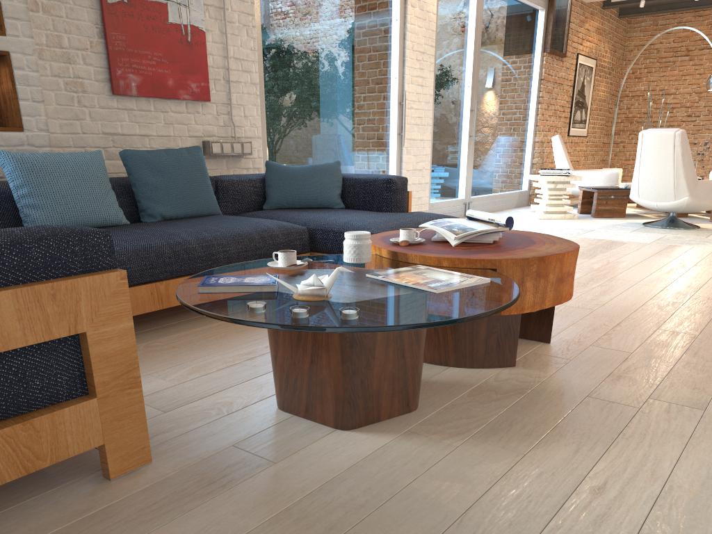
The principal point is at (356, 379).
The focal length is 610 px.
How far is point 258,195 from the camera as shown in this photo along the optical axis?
4151 millimetres

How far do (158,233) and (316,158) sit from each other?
2.80m

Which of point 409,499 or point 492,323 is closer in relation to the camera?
point 409,499

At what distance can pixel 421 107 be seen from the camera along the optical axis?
20.6 feet

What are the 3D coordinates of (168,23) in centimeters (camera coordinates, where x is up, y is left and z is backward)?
(225, 118, -383)

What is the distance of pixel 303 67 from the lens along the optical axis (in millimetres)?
4997

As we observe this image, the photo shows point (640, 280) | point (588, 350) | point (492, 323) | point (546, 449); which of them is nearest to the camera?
point (546, 449)

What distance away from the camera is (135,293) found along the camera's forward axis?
270 centimetres

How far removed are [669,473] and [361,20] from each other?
5.21 metres

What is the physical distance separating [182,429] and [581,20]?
32.7 feet

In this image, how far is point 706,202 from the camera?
6.21 metres

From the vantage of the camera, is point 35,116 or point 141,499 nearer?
point 141,499

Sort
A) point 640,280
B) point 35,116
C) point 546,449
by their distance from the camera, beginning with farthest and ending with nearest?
point 640,280, point 35,116, point 546,449

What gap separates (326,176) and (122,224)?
152 cm

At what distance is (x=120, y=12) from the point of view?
3.57m

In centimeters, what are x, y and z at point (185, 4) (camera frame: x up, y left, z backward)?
(241, 109, -389)

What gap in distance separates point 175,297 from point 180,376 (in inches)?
27.7

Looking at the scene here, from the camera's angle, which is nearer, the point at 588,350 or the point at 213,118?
the point at 588,350

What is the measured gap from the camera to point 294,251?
2186 millimetres

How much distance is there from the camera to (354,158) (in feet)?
18.9

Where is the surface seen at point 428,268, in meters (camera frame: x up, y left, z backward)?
(0.39, -0.25, -2.11)

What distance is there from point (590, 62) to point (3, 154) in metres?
9.68

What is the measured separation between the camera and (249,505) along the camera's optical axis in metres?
1.48
